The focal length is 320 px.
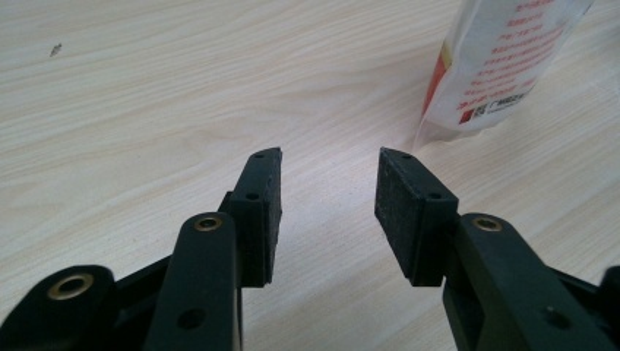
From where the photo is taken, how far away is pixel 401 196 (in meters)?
0.088

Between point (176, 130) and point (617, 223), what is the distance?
0.808 feet

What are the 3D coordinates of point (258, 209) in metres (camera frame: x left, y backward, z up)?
(0.012, -0.079, -0.009)

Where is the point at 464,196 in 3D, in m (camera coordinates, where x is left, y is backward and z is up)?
(-0.084, -0.169, -0.012)

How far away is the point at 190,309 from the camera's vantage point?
0.051 m

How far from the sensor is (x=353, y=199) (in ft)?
0.545

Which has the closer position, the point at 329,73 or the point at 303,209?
the point at 303,209

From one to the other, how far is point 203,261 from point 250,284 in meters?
0.027

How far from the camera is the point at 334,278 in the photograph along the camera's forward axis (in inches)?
5.61

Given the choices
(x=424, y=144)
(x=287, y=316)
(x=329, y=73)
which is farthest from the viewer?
(x=329, y=73)

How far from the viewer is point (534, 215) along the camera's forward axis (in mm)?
164

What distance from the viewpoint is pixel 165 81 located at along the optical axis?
8.45 inches

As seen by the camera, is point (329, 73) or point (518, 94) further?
point (329, 73)

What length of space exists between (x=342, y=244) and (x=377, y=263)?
1.8cm

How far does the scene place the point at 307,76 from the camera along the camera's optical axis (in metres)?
0.221

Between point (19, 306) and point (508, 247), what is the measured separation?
90mm

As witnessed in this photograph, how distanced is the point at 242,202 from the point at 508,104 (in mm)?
170

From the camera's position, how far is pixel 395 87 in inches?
8.58

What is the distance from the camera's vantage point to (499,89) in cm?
16.0

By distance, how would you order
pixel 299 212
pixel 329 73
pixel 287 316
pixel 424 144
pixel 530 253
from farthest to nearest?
pixel 329 73 → pixel 424 144 → pixel 299 212 → pixel 287 316 → pixel 530 253

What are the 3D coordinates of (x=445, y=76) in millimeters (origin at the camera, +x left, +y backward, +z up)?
(-61, -140, 44)

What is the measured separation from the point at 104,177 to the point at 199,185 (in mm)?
52
